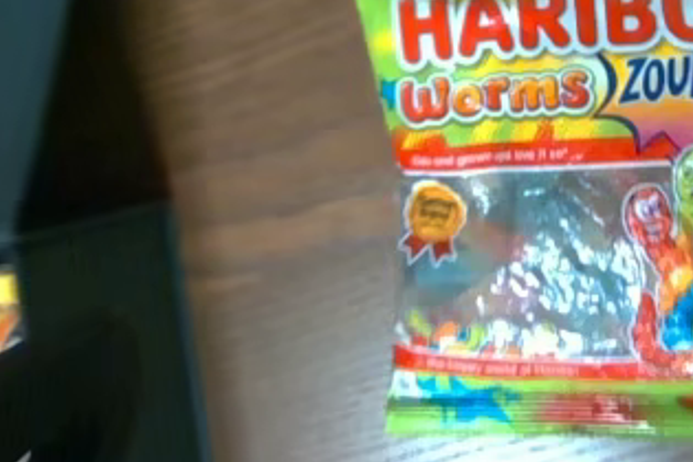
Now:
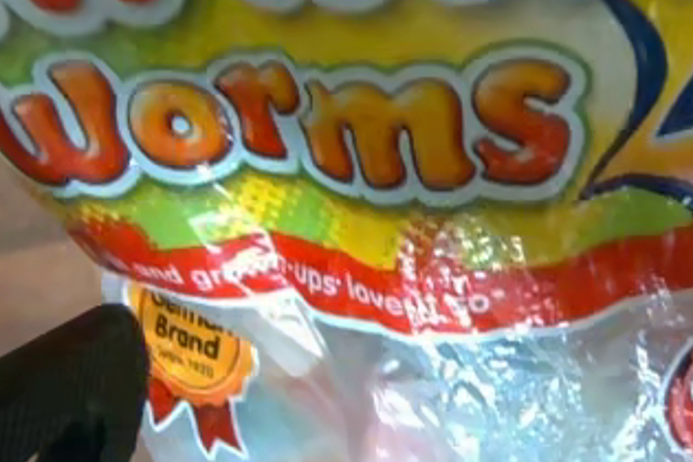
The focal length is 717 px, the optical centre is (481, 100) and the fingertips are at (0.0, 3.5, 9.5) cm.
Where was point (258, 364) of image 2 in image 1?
[466, 216]
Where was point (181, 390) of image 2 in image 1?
[427, 239]
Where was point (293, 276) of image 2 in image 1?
[493, 157]
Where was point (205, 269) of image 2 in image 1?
[462, 156]
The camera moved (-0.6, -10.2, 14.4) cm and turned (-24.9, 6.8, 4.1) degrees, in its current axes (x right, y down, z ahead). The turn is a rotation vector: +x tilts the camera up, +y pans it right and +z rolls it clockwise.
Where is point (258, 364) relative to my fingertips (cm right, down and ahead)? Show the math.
Match in image 1: (466, 216)
Lens distortion: small
Corrected for the turn = (466, 216) rotated by (24.9, -6.8, -4.1) degrees = (375, -98)
Disparity in y = -98 − 364 = -462 px
Pixels from centre = -98 − 100 = -198 px
Depth = (focal length × move down − pixels from centre × move ahead) / disparity = (717 × (-10.2) − (-198) × 14.4) / (-462) = (-7313.4 − (-2851.2)) / (-462) = -4462.2 / (-462) = 9.7 cm
Right of the camera = (x − centre x) × depth / focal length = (258 − 481) × 9.7 / 717 = -3.0 cm
Down from the camera = (y − centre y) × depth / focal length = (364 − 100) × 9.7 / 717 = 3.6 cm
Offset = (right, down, depth) − fingertips = (-3.0, 3.6, 9.7) − (0.0, 3.5, 9.5) = (-3.0, 0.1, 0.2) cm
Is that point where the fingertips would close? maybe
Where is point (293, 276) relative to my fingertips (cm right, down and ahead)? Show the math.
Match in image 1: (493, 157)
Lens distortion: small
Corrected for the turn = (493, 157) rotated by (24.9, -6.8, -4.1) degrees = (397, -165)
Disparity in y = -165 − 276 = -441 px
Pixels from centre = -165 − 100 = -265 px
Depth = (focal length × move down − pixels from centre × move ahead) / disparity = (717 × (-10.2) − (-265) × 14.4) / (-441) = (-7313.4 − (-3816)) / (-441) = -3497.4 / (-441) = 7.9 cm
Right of the camera = (x − centre x) × depth / focal length = (293 − 481) × 7.9 / 717 = -2.1 cm
Down from the camera = (y − centre y) × depth / focal length = (276 − 100) × 7.9 / 717 = 1.9 cm
Offset = (right, down, depth) − fingertips = (-2.1, 1.9, 7.9) − (0.0, 3.5, 9.5) = (-2.1, -1.6, -1.6) cm
Is that point where the fingertips would close? no
